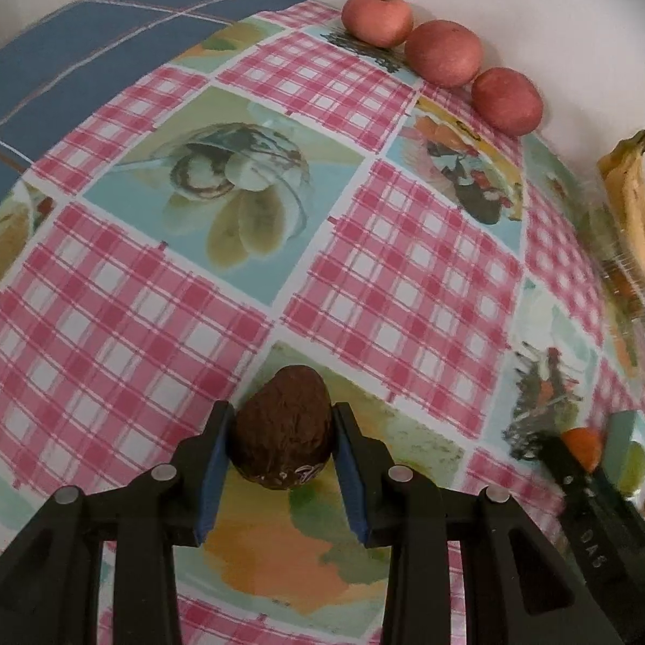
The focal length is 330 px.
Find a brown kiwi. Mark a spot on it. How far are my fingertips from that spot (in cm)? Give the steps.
Where the fingertips would meet: at (277, 409), depth ≈ 13.1 cm
Brown kiwi: at (282, 439), depth ≈ 9.4 cm
Ahead = object depth - fingertip depth = 9.4 - 13.1 = -3.7 cm
Right of the fingertips ≈ 0.1 cm
Down from the fingertips ≈ 0.0 cm
Distance = √(ahead² + right² + down²) = √((-3.7)² + 0.1² + 0.0²) = 3.7 cm
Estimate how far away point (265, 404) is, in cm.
10.0
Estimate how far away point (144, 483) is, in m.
0.068
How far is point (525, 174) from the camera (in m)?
0.219
